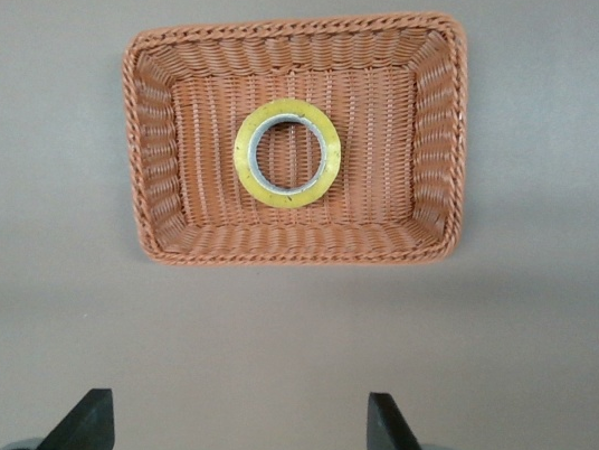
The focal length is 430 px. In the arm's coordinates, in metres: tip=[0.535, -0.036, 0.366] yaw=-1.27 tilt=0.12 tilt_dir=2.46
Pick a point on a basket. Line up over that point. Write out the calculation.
Basket: at (384, 74)
Spot straight below the gripper: (286, 265)
Offset right in the picture ≈ 0.109 m
Offset up in the picture ≈ 0.205 m
Picture right, in the arm's axes = (cos(yaw), sin(yaw)) = (cos(-1.27), sin(-1.27)) = (0.296, -0.955)
Picture up, in the arm's axes = (-sin(yaw), cos(yaw)) = (0.955, 0.296)
Move = offset right · picture right + offset up · picture up = 0.109 · (0.296, -0.955) + 0.205 · (0.955, 0.296) = (0.228, -0.043) m
Target = tip + move = (0.535, -0.036) + (0.228, -0.043) = (0.763, -0.079) m
Length of the move = √(0.228² + (-0.043)²) = 0.232 m
Lined up to begin with (within 0.02 m)? 0.232 ≥ 0.02, so no
